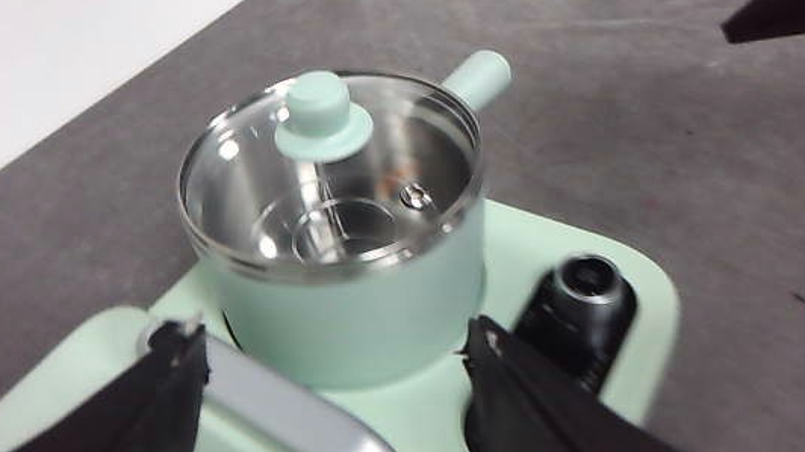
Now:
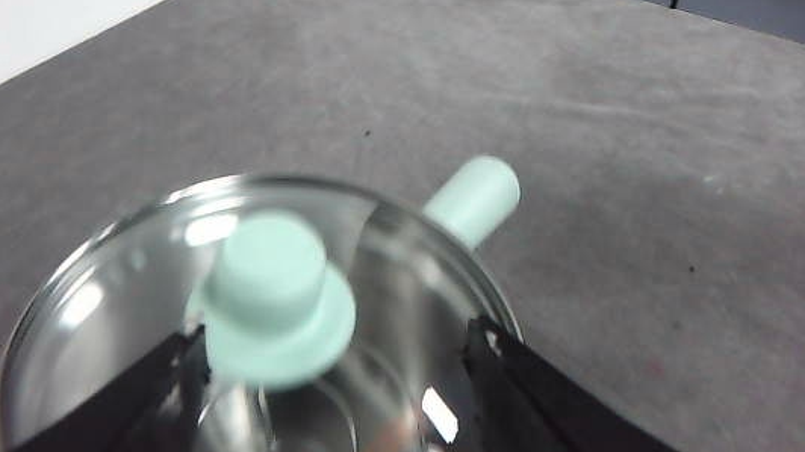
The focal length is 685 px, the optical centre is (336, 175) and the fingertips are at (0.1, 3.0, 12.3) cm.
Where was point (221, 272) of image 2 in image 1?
[290, 103]
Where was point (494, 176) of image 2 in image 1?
[491, 62]
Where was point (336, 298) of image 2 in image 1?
[359, 117]
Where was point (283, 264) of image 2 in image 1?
[323, 93]
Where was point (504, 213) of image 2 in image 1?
[501, 88]
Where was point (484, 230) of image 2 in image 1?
[485, 99]
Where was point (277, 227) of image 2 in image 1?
[319, 75]
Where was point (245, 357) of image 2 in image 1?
[309, 149]
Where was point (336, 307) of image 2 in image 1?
[359, 121]
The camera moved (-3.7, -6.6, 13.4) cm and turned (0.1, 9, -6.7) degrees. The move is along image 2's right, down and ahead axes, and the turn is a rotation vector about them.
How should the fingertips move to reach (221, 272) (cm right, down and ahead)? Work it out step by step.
Match in image 1: (290, 103)
Lens distortion: small
Corrected for the turn = (290, 103) rotated by (-0.1, -9, 6.7) degrees = (189, 91)
Disparity in y = 91 - 272 = -181 px
Pixels from centre = 91 - 175 = -84 px
Depth = (focal length * move down - pixels from centre * move ahead) / disparity = (685 * (-6.6) - (-84) * 13.4) / (-181) = (-4521 - (-1125.6)) / (-181) = -3395.4 / (-181) = 18.8 cm
Right of the camera = (x - centre x) * depth / focal length = (221 - 336) * 18.8 / 685 = -3.2 cm
Down from the camera = (y - centre y) * depth / focal length = (272 - 175) * 18.8 / 685 = 2.7 cm
Offset = (right, down, depth) - fingertips = (-3.2, 2.7, 18.8) - (0.1, 3.0, 12.3) = (-3.3, -0.3, 6.5) cm
Would the fingertips close on that exact spot? no
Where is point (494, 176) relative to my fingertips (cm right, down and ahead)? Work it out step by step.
Match in image 1: (491, 62)
Lens distortion: small
Corrected for the turn = (491, 62) rotated by (-0.1, -9, 6.7) degrees = (393, 78)
Disparity in x = 393 - 494 = -101 px
Pixels from centre = 393 - 336 = 57 px
Depth = (focal length * move right - pixels from centre * move ahead) / disparity = (685 * (-3.7) - 57 * 13.4) / (-101) = (-2534.5 - 763.8) / (-101) = -3298.3 / (-101) = 32.7 cm
Right of the camera = (x - centre x) * depth / focal length = (494 - 336) * 32.7 / 685 = 7.5 cm
Down from the camera = (y - centre y) * depth / focal length = (176 - 175) * 32.7 / 685 = 0.0 cm
Offset = (right, down, depth) - fingertips = (7.5, 0.0, 32.7) - (0.1, 3.0, 12.3) = (7.4, -3.0, 20.4) cm
Would the fingertips close on that exact spot? no
